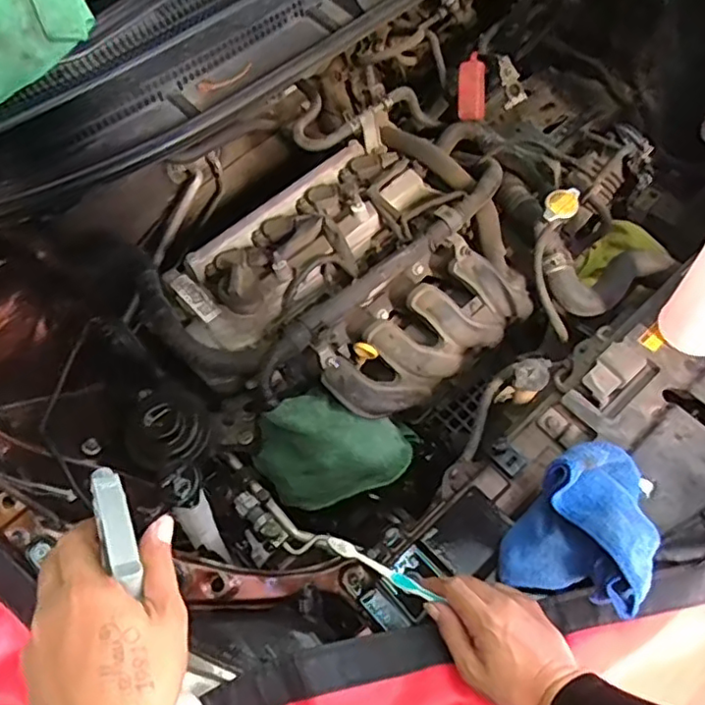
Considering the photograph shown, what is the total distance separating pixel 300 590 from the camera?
635 mm

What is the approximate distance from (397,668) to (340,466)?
10.18 inches

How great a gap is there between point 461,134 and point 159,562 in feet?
2.512

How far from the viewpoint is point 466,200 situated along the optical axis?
84.1cm

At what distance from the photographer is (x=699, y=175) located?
104.4cm

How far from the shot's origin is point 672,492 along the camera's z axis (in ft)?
2.227

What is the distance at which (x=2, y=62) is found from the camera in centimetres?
64.5

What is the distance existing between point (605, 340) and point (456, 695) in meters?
0.467

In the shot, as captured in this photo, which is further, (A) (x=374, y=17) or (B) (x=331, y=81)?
(B) (x=331, y=81)

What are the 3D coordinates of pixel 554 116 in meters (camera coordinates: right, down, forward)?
(0.348, -0.407, 1.066)

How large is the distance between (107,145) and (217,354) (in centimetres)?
26.6

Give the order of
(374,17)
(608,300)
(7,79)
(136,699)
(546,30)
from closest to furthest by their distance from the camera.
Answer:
(136,699) → (7,79) → (374,17) → (608,300) → (546,30)

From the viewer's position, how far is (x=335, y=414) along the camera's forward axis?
760 mm

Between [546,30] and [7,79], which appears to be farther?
[546,30]

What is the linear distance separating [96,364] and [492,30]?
31.24 inches

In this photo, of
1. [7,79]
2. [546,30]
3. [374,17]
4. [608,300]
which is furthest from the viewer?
[546,30]

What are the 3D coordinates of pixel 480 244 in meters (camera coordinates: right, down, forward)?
(0.183, -0.155, 0.882)

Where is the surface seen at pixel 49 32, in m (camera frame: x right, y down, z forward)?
(-0.316, -0.334, 0.646)

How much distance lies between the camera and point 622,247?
3.648 feet

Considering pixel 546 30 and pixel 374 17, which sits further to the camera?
pixel 546 30

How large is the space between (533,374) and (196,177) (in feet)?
1.990

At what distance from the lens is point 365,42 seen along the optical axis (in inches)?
42.10

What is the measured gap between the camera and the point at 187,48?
69.4 centimetres
